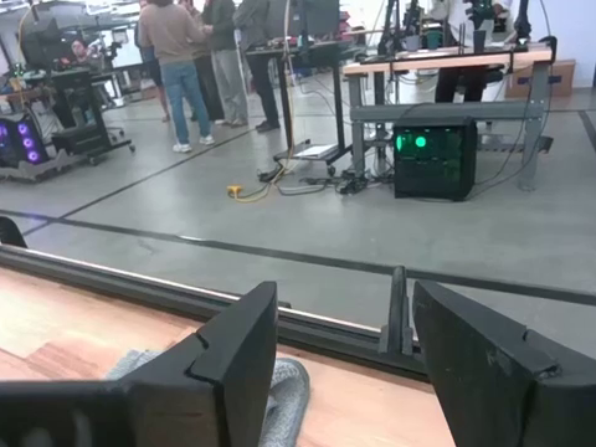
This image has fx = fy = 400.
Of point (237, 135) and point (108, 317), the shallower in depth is point (108, 317).
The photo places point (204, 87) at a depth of 15 feet.
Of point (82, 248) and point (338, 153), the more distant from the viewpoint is point (338, 153).
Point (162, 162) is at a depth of 14 feet.
